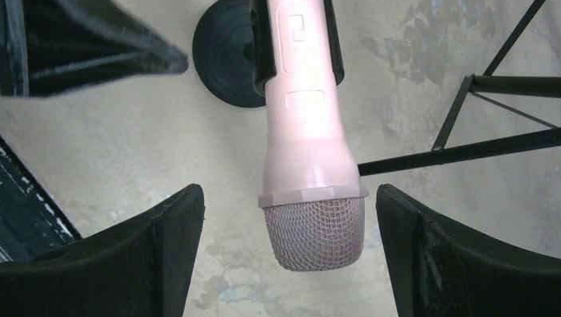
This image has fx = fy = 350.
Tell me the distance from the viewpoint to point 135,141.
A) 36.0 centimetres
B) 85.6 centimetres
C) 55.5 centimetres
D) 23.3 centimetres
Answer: A
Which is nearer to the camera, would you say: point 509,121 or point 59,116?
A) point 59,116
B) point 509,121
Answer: A
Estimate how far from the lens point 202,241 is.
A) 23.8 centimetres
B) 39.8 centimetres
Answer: B
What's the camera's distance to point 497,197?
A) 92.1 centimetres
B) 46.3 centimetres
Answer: B
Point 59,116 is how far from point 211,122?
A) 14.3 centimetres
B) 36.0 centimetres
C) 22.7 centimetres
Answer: A
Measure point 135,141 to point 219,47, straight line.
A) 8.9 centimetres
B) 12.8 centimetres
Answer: B
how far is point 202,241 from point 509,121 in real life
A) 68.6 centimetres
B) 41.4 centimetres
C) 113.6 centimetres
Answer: B
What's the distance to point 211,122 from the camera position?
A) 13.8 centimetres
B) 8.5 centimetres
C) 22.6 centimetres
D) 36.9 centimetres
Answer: D
